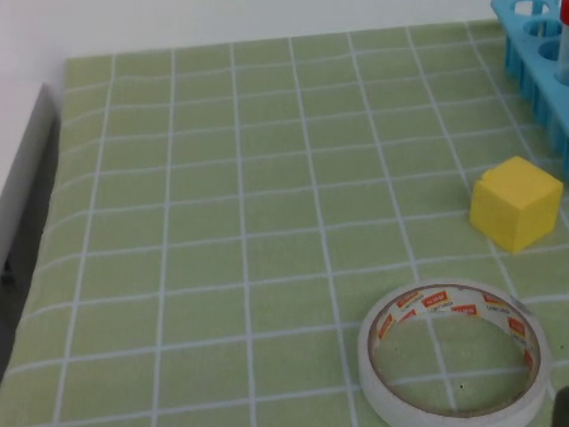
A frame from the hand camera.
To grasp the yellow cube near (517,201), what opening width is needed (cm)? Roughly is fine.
Probably around 6 centimeters.
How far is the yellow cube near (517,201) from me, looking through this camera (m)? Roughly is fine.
I'd say 0.45 meters.
